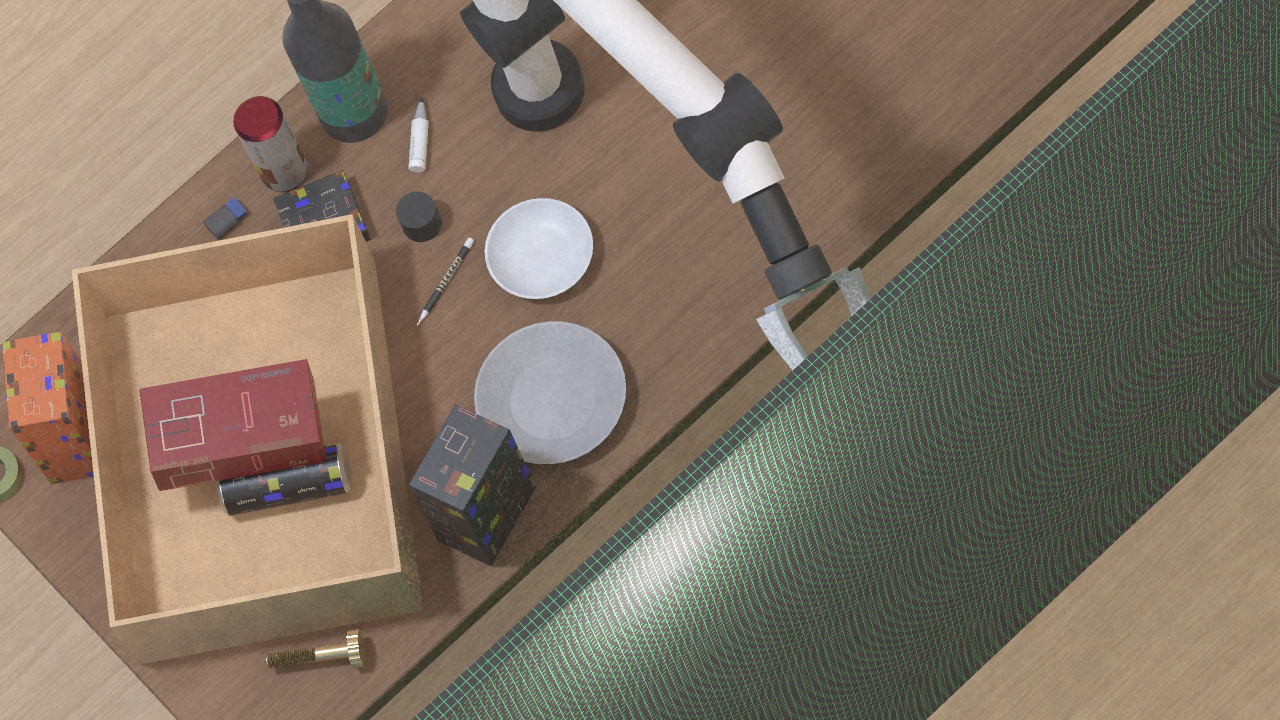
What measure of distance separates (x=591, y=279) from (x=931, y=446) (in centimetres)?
40.2

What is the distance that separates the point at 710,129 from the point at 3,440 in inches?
34.48

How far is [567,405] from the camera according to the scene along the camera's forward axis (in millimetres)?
4454

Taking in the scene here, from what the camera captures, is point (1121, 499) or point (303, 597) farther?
point (1121, 499)

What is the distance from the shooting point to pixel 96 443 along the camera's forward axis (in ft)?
14.39

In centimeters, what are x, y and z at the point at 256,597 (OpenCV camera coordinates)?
(-38.4, 23.8, 429.5)

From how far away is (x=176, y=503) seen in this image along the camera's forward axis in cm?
447.4

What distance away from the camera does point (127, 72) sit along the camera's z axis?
5.57 metres

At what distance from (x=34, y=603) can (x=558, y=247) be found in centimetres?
110.7

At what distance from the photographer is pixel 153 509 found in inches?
176.19

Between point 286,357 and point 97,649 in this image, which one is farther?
point 97,649

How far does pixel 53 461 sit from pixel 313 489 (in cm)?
27.6

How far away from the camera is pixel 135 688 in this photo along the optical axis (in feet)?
17.20

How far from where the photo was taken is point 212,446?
14.312ft

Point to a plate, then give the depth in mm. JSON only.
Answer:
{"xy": [552, 390], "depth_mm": 4462}

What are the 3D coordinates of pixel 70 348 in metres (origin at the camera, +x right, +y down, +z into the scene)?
(-0.587, -0.012, 4.420)

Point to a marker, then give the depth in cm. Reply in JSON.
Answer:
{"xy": [418, 139], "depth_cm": 457.9}

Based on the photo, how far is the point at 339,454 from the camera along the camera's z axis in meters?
4.41
